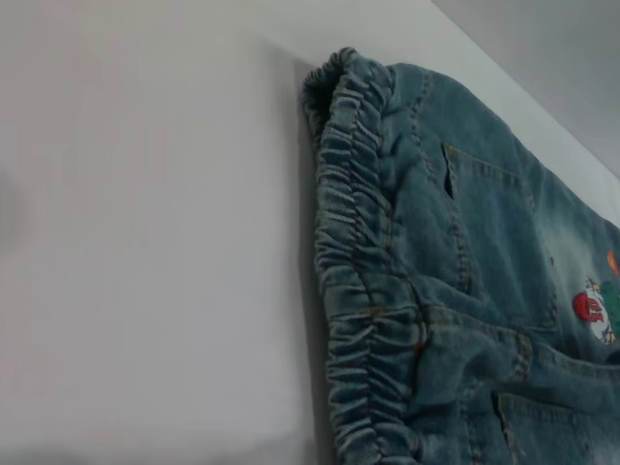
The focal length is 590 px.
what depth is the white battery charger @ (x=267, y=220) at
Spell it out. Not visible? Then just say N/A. N/A
